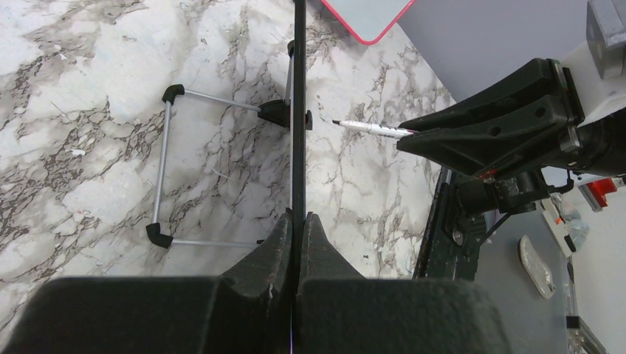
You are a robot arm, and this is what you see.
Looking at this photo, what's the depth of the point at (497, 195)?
~53.4 cm.

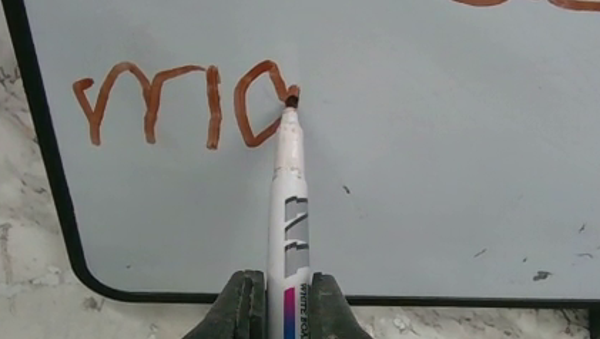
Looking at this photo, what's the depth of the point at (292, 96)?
~18.9 cm.

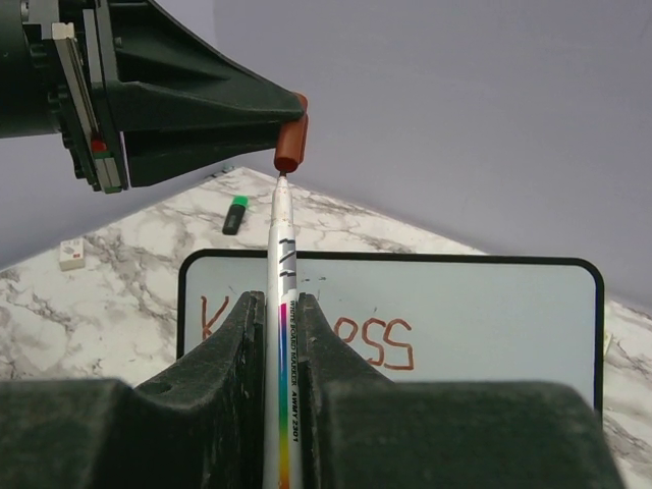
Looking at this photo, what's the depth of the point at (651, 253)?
~57.0 cm.

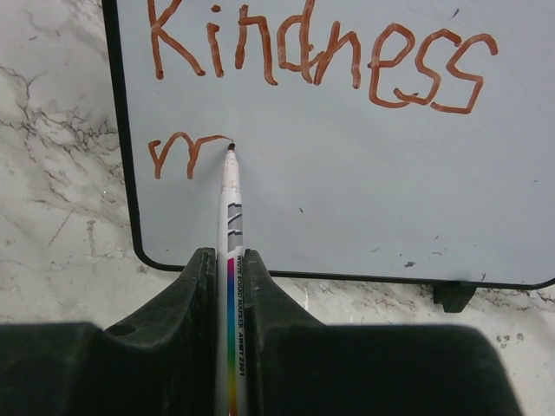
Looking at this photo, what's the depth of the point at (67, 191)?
~26.4 cm.

